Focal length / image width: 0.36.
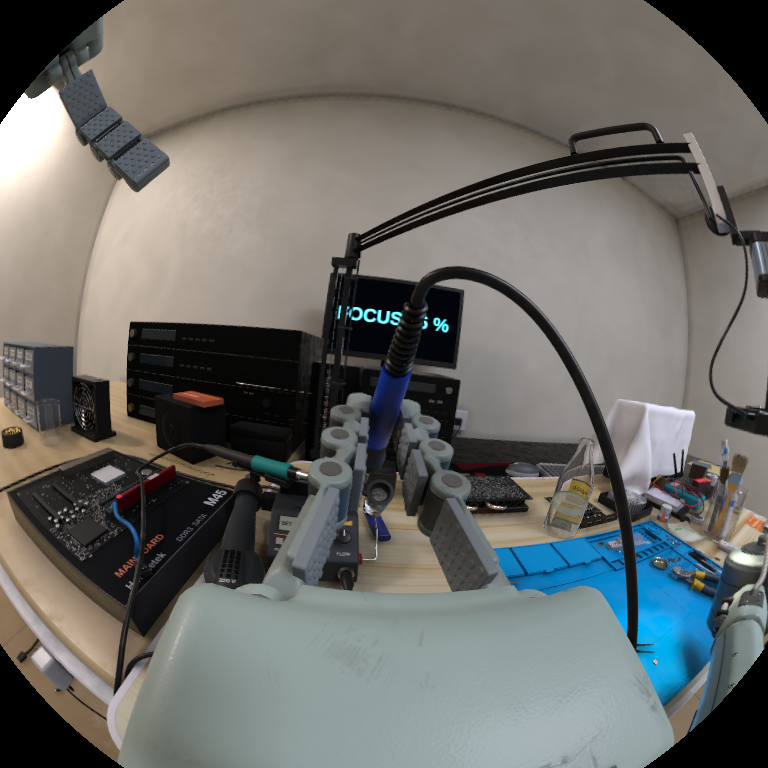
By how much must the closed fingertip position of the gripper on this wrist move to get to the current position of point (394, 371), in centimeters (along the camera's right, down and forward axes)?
(0.5, -2.9, -2.9)

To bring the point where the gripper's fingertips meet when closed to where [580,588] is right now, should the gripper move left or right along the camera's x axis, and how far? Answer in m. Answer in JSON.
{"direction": "right", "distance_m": 0.042}

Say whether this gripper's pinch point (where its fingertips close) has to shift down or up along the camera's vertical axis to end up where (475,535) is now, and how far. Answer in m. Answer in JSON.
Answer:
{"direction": "down", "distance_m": 0.019}

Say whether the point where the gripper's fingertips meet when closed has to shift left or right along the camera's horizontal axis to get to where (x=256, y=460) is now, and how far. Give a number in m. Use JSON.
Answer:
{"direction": "left", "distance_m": 0.146}

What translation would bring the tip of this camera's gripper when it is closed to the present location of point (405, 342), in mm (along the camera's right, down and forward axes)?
(9, -40, -41)

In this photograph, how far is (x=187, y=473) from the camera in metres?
0.43

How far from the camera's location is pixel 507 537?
34.6cm

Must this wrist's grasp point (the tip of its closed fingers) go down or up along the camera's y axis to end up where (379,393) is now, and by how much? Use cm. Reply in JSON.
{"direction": "up", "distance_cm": 1.9}

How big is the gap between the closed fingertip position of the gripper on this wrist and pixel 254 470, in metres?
0.23

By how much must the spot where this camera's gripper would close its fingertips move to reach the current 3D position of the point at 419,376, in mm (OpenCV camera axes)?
(82, -41, 484)

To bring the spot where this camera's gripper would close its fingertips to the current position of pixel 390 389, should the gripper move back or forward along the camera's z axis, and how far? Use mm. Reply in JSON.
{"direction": "back", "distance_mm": 22}

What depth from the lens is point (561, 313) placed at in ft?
3.69

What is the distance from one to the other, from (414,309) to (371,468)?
13.3cm

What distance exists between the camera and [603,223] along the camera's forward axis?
1.08m

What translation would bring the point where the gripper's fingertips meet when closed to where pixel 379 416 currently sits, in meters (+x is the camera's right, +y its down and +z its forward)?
(-0.001, -0.007, -0.004)

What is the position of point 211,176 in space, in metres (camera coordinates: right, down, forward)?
(-0.929, -1.117, 1.006)

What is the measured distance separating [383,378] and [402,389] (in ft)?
0.03

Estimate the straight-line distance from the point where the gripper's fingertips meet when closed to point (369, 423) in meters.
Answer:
0.01

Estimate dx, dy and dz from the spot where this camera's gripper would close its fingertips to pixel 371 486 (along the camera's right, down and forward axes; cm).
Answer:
(-1.2, 8.3, 13.0)
